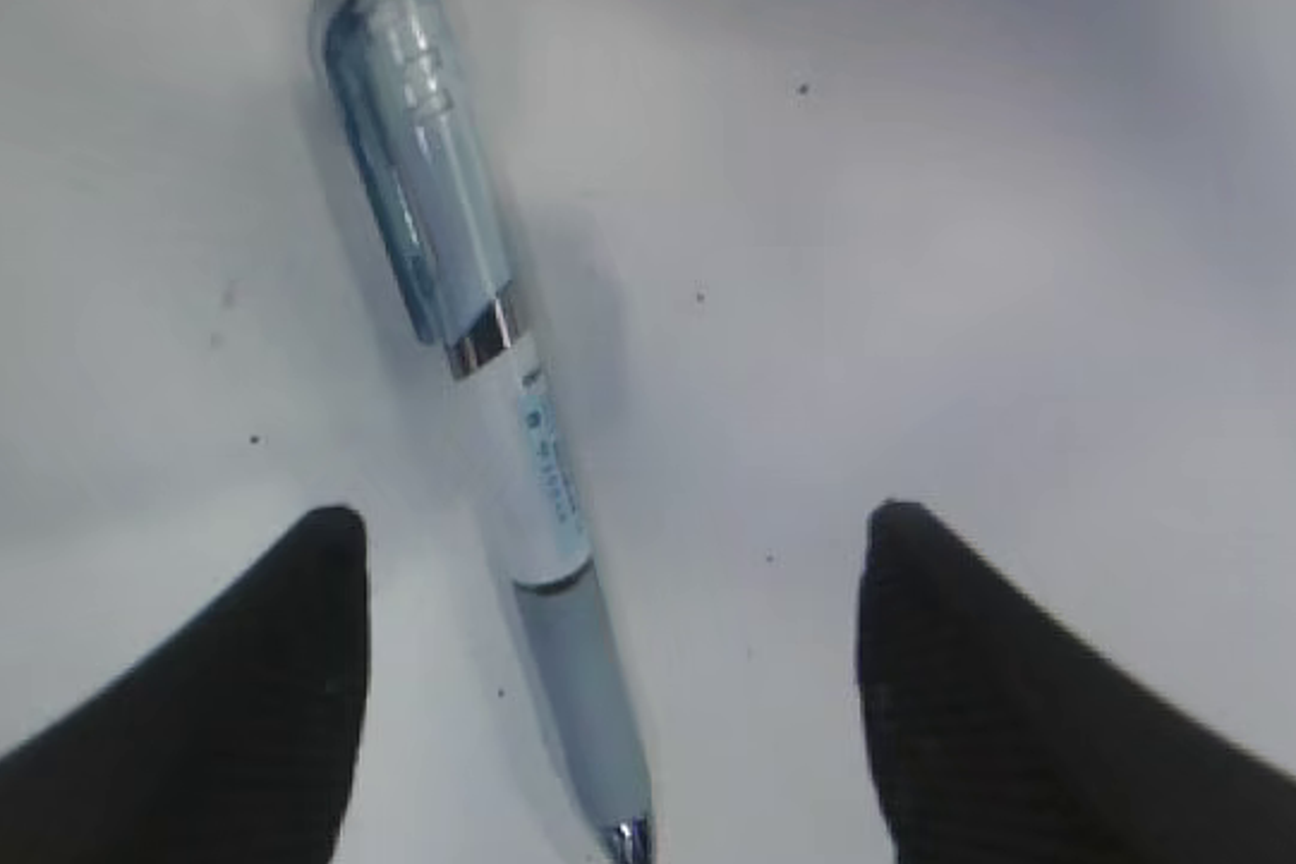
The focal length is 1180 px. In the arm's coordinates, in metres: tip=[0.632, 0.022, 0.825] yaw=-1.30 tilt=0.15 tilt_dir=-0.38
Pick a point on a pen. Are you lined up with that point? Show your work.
Pen: pixel (475, 341)
Where the gripper would land: (585, 431)
Gap right in the picture: about -0.014 m
Gap up in the picture: about 0.016 m
Picture right, in the arm's axes = (cos(yaw), sin(yaw)) = (cos(-1.30), sin(-1.30)) = (0.267, -0.964)
Picture up, in the arm's axes = (-sin(yaw), cos(yaw)) = (0.964, 0.267)
Move = gap right * picture right + gap up * picture up = -0.014 * (0.267, -0.964) + 0.016 * (0.964, 0.267) = (0.012, 0.018) m
Goal = tip + move = (0.632, 0.022) + (0.012, 0.018) = (0.644, 0.040) m
Length of the move = sqrt(0.012^2 + 0.018^2) = 0.022 m
Lined up (within 0.02 m)? 0.022 >= 0.02, so no
